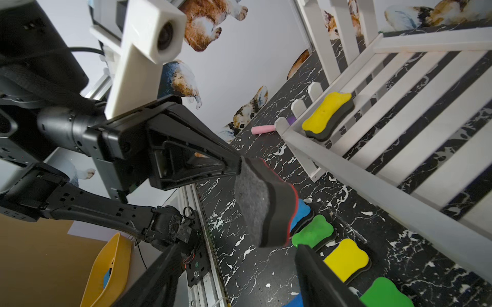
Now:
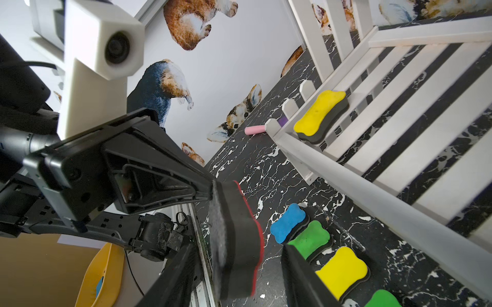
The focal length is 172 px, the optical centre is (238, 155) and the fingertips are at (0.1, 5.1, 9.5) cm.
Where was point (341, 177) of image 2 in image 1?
[347, 170]
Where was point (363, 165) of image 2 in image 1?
[366, 161]
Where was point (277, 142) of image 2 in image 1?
[285, 139]
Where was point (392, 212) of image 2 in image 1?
[394, 201]
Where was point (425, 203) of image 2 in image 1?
[421, 193]
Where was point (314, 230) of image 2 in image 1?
[319, 224]
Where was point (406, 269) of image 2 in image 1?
[404, 259]
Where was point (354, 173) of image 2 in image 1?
[358, 166]
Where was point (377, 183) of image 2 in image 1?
[379, 176]
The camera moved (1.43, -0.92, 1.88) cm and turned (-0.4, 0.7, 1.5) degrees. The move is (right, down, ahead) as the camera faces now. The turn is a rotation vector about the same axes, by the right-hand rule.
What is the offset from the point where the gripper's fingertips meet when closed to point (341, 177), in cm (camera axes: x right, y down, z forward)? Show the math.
Same point in image 1: (347, 170)
Lens distortion: small
Without the rotation = (347, 170) rotated by (0.4, -0.7, -1.5) degrees = (344, 166)
Disparity in y = 166 - 177 = -11 px
Pixels from centre = 166 - 155 = 11 px
Depth = (focal length * move down - pixels from centre * move ahead) / disparity = (172 * (-0.92) - 11 * 1.88) / (-11) = (-158.24 - 20.68) / (-11) = -178.92 / (-11) = 16.3 cm
Right of the camera = (x - centre x) * depth / focal length = (341 - 238) * 16.3 / 172 = 9.8 cm
Down from the camera = (y - centre y) * depth / focal length = (177 - 155) * 16.3 / 172 = 2.1 cm
From the fingertips = (right, down, depth) - fingertips = (9.8, 2.1, 16.3) - (0.1, 5.1, 9.5) = (9.7, -3.0, 6.8) cm
Between the fingers? no
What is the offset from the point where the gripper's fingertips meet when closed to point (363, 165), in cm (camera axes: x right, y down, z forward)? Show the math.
Same point in image 1: (366, 161)
Lens distortion: small, but non-square pixels can throw off triangulation
Estimated depth ~ 17.4 cm
Right of the camera = (x - centre x) * depth / focal length = (363 - 238) * 17.4 / 172 = 12.6 cm
Down from the camera = (y - centre y) * depth / focal length = (165 - 155) * 17.4 / 172 = 1.0 cm
From the fingertips = (right, down, depth) - fingertips = (12.6, 1.0, 17.4) - (0.1, 5.1, 9.5) = (12.5, -4.1, 7.9) cm
Between the fingers? no
